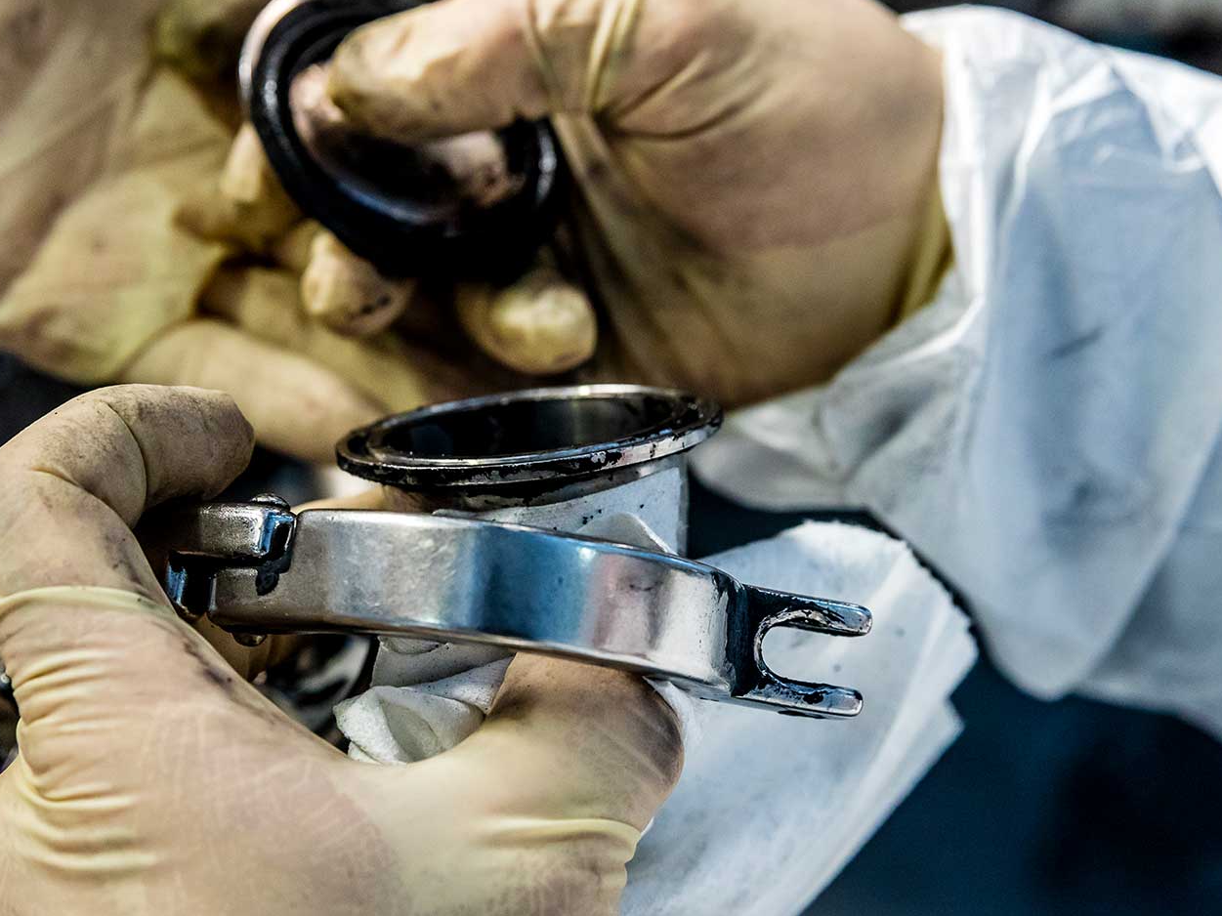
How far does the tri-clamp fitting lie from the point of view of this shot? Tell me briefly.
Close to 21.4 centimetres.
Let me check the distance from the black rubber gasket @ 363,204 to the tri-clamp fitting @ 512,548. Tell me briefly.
Around 10.3 centimetres, point to point.
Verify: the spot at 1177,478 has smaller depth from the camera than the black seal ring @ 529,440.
Nope.
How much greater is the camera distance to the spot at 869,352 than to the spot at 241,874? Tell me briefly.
Looks like 11.2 centimetres.
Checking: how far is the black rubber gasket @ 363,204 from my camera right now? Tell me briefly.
Roughly 29.9 centimetres.
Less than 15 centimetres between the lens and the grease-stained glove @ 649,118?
Nope.
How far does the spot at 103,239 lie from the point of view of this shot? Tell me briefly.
I'd say 33.2 centimetres.
